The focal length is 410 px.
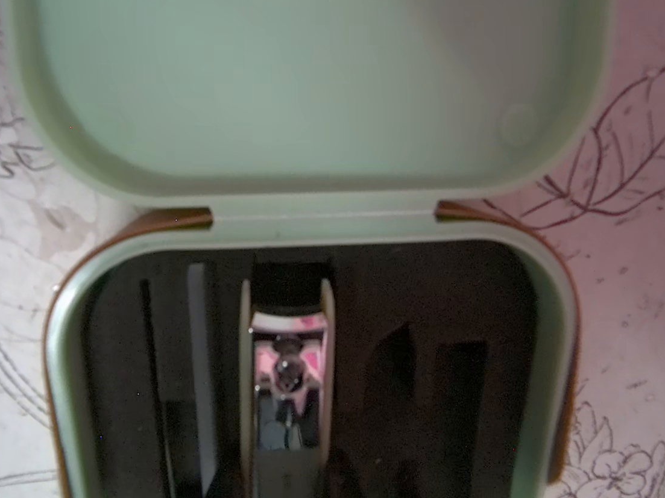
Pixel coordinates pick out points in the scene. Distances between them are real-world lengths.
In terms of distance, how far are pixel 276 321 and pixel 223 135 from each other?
3.7cm

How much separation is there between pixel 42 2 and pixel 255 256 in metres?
0.063

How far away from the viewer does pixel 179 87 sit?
0.259ft

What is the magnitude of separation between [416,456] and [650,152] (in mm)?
90

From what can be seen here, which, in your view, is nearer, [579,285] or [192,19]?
[192,19]

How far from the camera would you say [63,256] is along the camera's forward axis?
8.5 centimetres

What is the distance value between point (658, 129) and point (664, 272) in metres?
0.036

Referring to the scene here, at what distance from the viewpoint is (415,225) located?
0.091 m

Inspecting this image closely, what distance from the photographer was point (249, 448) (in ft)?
0.272

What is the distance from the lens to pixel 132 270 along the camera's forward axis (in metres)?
0.083

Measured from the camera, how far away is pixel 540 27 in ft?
0.307

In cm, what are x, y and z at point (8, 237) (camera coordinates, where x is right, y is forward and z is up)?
(-7.2, 8.2, 0.2)

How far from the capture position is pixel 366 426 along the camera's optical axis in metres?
0.103

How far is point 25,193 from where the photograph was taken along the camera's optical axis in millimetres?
80

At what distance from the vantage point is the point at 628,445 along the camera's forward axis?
0.133 m

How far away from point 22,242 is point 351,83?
0.079 metres

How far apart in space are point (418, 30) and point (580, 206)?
0.189 ft

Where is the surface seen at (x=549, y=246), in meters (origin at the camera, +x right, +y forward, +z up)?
(0.052, 0.107, 0.001)

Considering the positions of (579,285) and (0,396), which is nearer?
(0,396)

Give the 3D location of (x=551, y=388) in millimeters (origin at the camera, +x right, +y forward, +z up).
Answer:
(52, 106, -31)

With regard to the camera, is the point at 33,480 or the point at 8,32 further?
the point at 33,480
